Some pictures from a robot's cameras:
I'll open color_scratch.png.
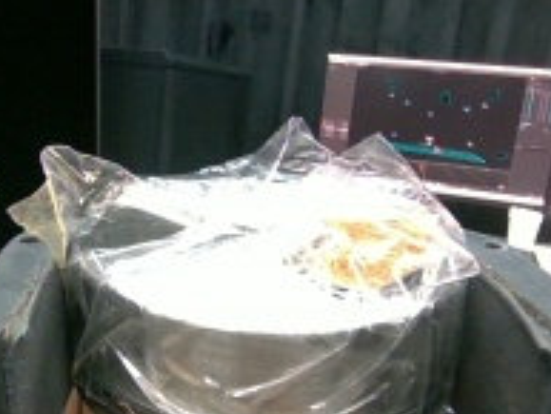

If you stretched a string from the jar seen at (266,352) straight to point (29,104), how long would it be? about 1394 millimetres
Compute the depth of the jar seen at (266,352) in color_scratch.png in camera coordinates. about 72 millimetres
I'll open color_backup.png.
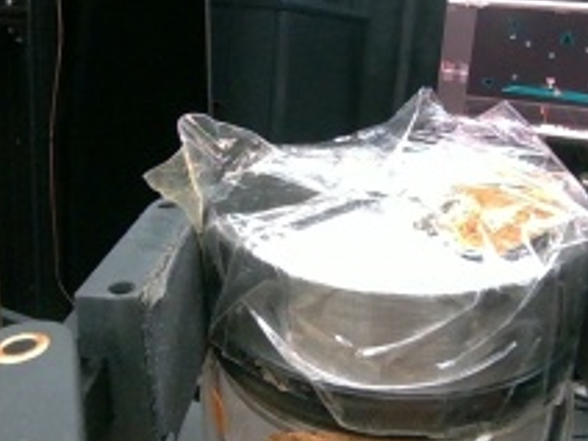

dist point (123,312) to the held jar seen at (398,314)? about 32 millimetres
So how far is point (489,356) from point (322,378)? about 21 millimetres
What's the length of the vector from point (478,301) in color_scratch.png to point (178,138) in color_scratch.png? about 1656 millimetres
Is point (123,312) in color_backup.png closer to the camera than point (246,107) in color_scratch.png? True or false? true
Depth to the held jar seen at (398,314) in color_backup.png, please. about 73 millimetres
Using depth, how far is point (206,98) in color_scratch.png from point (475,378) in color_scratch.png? about 1838 millimetres
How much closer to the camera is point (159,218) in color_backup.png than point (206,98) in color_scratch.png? 1787 millimetres
